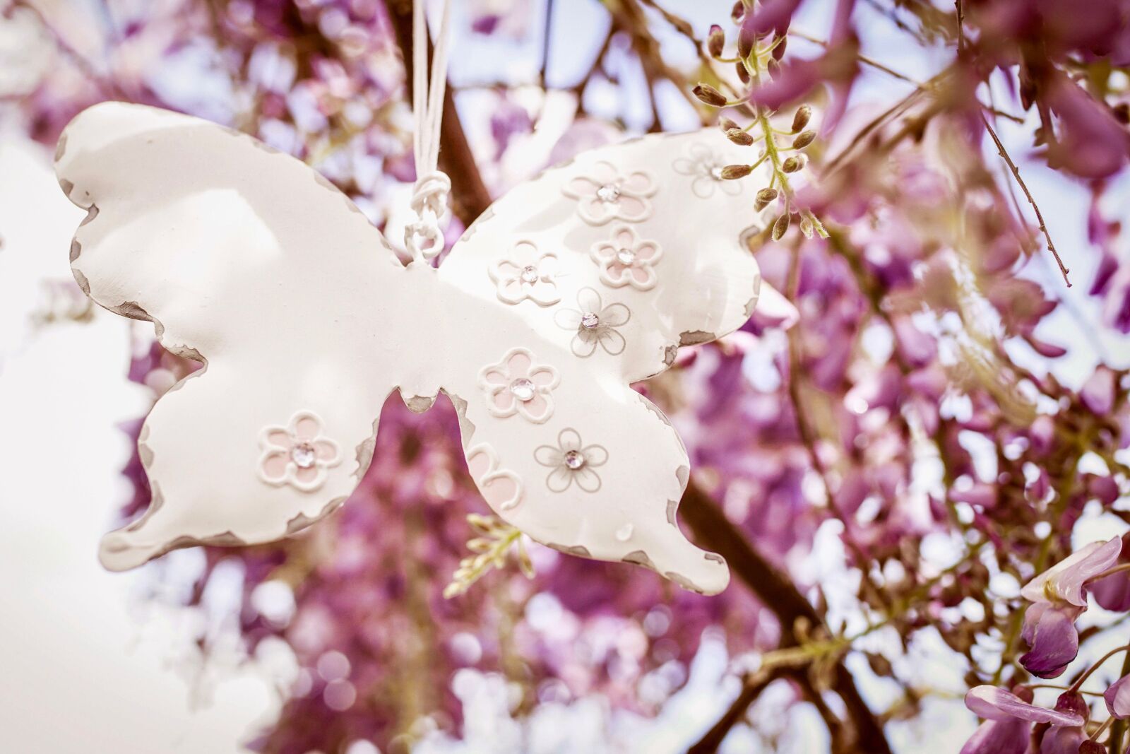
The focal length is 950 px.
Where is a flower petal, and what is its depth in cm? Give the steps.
Position in the image: (1014, 708)
Opposite edges: (965, 697), (1083, 723)
Size in pixels = sqrt((1083 - 965)^2 + (723 - 697)^2) = 121 px
Actual size: about 2.0 cm
Distance = focal length * actual size / size in pixels = 950 * 2.0 / 121 = 15.7 cm
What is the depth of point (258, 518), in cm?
14.1
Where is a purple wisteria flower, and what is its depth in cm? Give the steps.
Position in the image: (1061, 607)
Opposite edges: (1030, 672), (1094, 542)
Size in pixels = sqrt((1094 - 1030)^2 + (672 - 542)^2) = 145 px
Actual size: about 2.4 cm
Distance = focal length * actual size / size in pixels = 950 * 2.4 / 145 = 15.7 cm
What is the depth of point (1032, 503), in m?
0.23
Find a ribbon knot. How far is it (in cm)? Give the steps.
Position in the image: (427, 215)
Opposite edges: (418, 258), (435, 171)
Size in pixels = sqrt((435 - 418)^2 + (258 - 171)^2) = 89 px
Actual size: about 1.5 cm
Distance = focal length * actual size / size in pixels = 950 * 1.5 / 89 = 16.0 cm
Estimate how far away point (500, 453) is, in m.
0.15
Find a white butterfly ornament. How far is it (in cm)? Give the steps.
Position in the image: (407, 329)
Opposite edges: (79, 284), (740, 324)
Size in pixels = sqrt((740 - 79)^2 + (324 - 284)^2) = 662 px
Actual size: about 10.5 cm
Distance = focal length * actual size / size in pixels = 950 * 10.5 / 662 = 15.1 cm
